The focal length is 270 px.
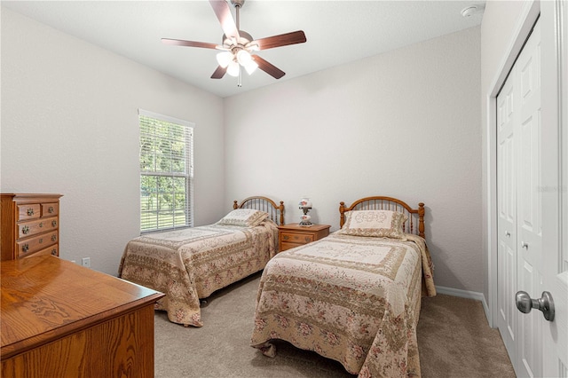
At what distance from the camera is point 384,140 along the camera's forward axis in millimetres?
3336

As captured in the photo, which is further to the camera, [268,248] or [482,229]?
[268,248]

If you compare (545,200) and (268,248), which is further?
(268,248)

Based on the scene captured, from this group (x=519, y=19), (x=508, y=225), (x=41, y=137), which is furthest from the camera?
(x=41, y=137)

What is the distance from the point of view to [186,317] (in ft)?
7.75

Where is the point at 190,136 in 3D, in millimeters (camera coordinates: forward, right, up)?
(4266, -1478, 833)

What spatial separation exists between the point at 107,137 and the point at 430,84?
150 inches

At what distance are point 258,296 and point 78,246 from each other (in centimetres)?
229

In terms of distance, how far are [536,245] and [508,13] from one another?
1.36m

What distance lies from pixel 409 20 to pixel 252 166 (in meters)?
2.84

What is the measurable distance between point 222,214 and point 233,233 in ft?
5.21

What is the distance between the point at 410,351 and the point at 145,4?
3410 mm

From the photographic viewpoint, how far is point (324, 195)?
378cm

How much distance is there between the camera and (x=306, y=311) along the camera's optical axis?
176cm

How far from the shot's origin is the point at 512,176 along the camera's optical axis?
1.78 meters

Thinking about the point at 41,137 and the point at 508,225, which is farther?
the point at 41,137

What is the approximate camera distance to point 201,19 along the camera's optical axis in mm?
2688

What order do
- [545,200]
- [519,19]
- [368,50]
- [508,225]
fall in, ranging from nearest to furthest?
[545,200], [519,19], [508,225], [368,50]

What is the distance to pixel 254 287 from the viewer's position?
3.25 meters

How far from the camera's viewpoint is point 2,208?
183 cm

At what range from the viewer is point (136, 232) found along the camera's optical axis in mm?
3539

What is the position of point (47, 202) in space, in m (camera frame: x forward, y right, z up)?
(2.25, -1.97, -0.11)

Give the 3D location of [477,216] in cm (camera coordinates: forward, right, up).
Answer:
(282, 201, -28)
